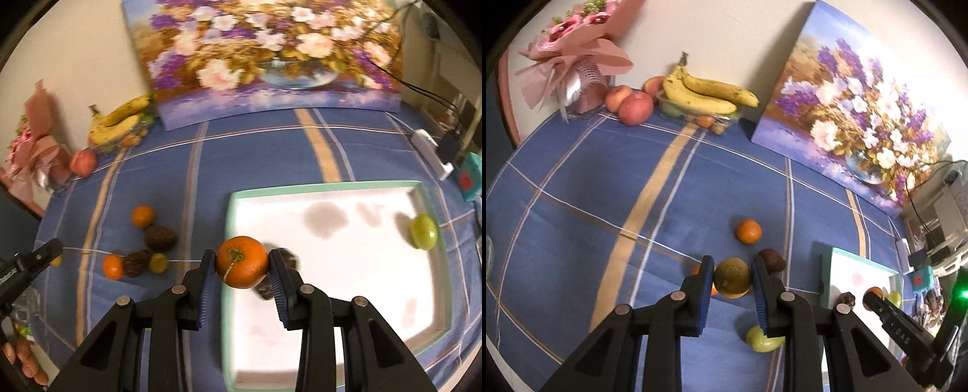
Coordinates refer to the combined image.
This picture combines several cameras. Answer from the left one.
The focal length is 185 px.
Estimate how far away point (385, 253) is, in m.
0.174
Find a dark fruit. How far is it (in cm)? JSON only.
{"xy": [289, 256], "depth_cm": 17.3}
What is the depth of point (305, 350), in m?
0.046
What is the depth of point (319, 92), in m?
0.306
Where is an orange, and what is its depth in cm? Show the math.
Position in the image: (242, 261)
Edges: (241, 289), (243, 235)
Span in the image = sqrt((243 - 241)**2 + (289 - 235)**2) = 54 px
Real span ~ 3.4 cm
Depth = focal length * real span / span in the image = 185 * 3.4 / 54 = 11.6 cm
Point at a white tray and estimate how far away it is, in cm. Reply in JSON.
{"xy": [331, 186], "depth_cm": 20.9}
